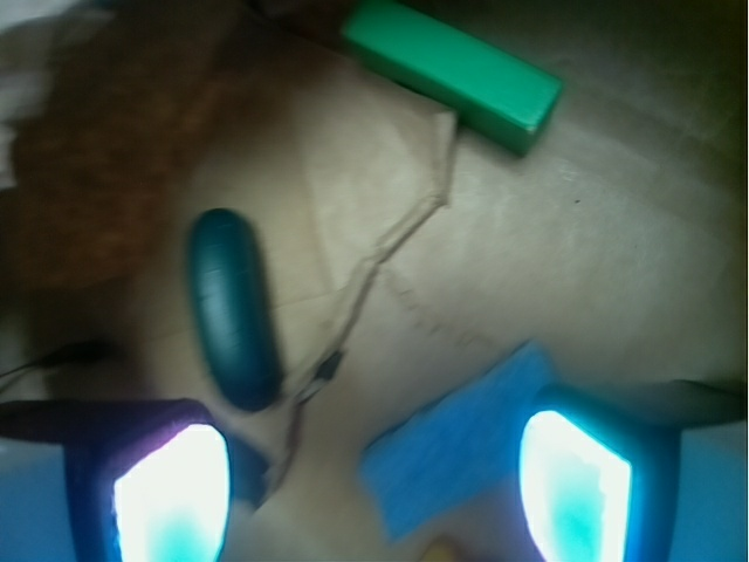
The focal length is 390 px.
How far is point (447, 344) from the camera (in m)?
0.13
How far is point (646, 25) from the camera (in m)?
0.10
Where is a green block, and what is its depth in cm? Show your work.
Location: (503, 96)
Opposite edges: (432, 98), (466, 34)
Size in pixels = √((466 − 432)² + (98 − 34)²) = 72 px
Real size ≈ 1.9 cm
Depth = focal length × real size ÷ size in pixels = 390 × 1.9 ÷ 72 = 10.3 cm
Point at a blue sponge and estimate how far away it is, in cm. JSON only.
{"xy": [459, 445], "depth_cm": 11.5}
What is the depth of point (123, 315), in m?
0.17
